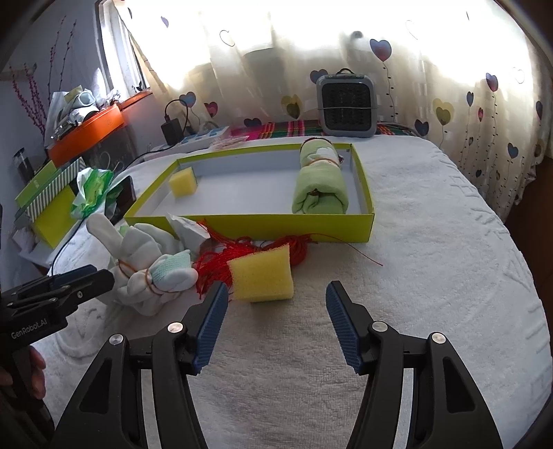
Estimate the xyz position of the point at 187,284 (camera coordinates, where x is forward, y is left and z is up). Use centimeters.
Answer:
(14.0, 6.3, -3.8)

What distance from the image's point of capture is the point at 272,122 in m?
0.520

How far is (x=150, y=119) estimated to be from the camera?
0.526 metres

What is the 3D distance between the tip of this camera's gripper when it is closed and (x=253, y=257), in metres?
0.030

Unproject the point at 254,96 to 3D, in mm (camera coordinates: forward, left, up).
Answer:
(454, 51, 337)

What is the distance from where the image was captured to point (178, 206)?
267 mm

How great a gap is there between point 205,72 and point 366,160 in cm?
48.0

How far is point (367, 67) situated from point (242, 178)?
0.434 metres

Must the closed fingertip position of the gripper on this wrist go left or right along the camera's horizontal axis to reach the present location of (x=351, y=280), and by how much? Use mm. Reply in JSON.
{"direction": "right", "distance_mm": 59}

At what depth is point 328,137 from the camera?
38.6 centimetres

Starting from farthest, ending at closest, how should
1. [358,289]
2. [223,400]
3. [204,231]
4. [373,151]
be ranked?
[373,151] → [204,231] → [358,289] → [223,400]

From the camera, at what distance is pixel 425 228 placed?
0.177 meters

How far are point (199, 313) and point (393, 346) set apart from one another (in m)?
0.081

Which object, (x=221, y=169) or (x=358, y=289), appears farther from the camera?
(x=221, y=169)

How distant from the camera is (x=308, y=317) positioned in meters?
0.142

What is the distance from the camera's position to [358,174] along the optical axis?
0.218 m

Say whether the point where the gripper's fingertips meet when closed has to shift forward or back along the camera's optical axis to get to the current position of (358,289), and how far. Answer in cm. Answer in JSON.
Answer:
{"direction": "forward", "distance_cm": 2.1}

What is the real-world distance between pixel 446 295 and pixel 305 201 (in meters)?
0.149

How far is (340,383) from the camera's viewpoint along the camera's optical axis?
10.3 cm

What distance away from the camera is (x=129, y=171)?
0.436m

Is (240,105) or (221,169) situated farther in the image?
(240,105)

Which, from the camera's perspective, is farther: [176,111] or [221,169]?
[176,111]

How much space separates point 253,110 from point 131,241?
47.5 centimetres

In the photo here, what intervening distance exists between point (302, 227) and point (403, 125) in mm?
473

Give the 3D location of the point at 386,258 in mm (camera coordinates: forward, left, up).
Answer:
(163, -96, -23)

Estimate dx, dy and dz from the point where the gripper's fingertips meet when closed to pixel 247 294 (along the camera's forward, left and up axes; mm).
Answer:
(8, 19, -6)

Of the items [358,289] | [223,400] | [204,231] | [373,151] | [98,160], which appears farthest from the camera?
[98,160]
